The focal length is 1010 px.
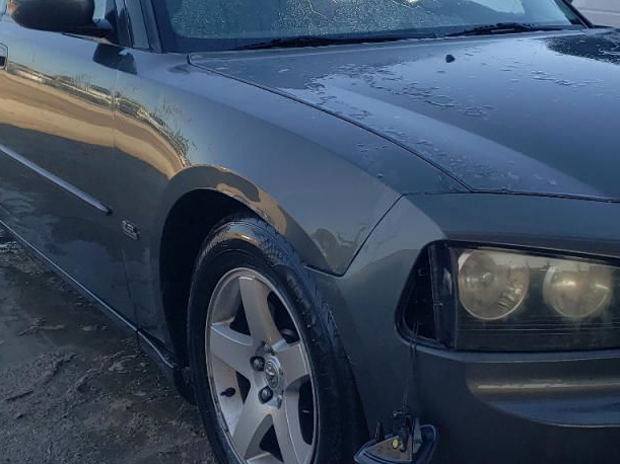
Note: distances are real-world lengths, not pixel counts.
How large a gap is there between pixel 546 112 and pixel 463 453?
33.8 inches

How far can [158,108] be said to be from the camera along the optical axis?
108 inches

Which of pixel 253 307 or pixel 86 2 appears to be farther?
pixel 86 2

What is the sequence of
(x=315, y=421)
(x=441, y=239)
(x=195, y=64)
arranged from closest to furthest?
1. (x=441, y=239)
2. (x=315, y=421)
3. (x=195, y=64)

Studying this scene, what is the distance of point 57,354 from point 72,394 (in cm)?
36

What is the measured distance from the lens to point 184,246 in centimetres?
280

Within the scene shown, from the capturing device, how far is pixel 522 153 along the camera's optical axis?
2085 millimetres

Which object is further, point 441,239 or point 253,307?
point 253,307

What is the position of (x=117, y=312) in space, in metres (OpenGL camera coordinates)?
(-0.60, -0.25, -3.25)

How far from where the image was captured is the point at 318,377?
7.03ft

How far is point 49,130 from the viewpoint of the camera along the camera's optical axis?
3.45m

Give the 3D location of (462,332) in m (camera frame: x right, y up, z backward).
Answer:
(0.28, -0.19, -1.87)

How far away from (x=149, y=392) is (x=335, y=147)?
62.0 inches

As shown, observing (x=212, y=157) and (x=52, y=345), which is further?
(x=52, y=345)

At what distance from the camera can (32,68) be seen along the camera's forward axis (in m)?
3.57

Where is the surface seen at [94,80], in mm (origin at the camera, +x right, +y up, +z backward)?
(-643, 458, -3098)

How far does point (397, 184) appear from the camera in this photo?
197cm

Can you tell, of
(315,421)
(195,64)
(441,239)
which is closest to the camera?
(441,239)

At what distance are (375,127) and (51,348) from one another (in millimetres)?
2051

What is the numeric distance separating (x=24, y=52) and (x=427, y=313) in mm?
2285

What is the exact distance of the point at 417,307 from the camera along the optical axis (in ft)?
6.35

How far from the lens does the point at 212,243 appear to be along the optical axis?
253cm

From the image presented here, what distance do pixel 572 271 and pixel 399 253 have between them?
33 centimetres
